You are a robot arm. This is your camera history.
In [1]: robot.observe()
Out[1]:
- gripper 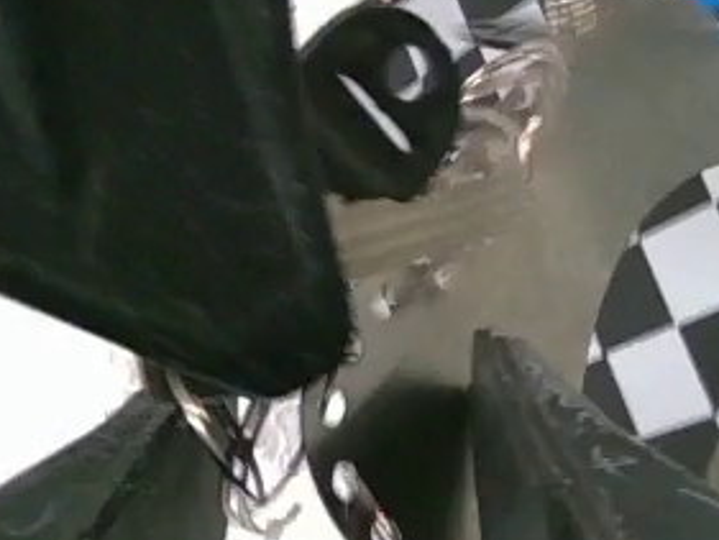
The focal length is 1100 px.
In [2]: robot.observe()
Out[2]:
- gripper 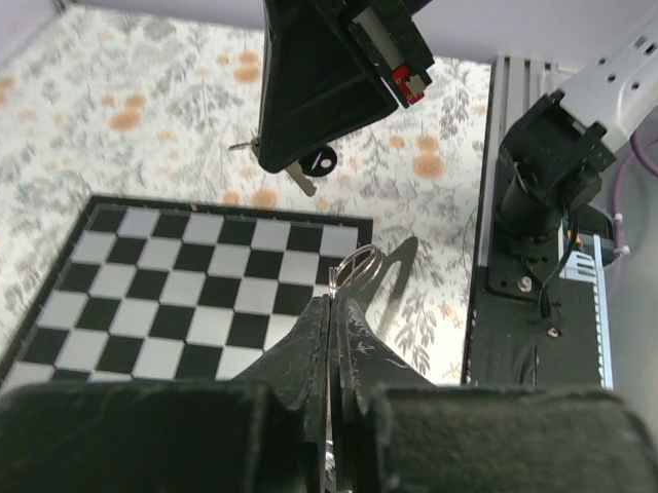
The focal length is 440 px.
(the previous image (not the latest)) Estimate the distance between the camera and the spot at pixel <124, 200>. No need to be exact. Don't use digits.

ten centimetres

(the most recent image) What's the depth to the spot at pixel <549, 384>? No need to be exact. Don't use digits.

thirty-eight centimetres

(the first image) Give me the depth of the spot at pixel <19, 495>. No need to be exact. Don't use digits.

nine centimetres

